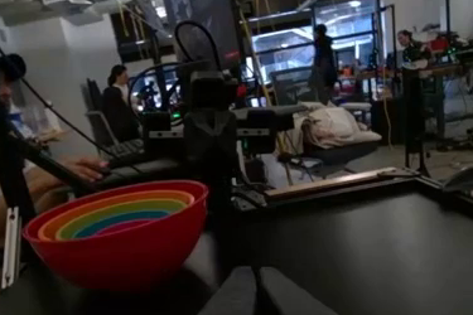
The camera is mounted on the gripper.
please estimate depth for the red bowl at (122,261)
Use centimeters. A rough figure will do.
It's 47 cm away.
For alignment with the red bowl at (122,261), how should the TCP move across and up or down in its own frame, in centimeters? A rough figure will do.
It's 11 cm to the left and 16 cm down.
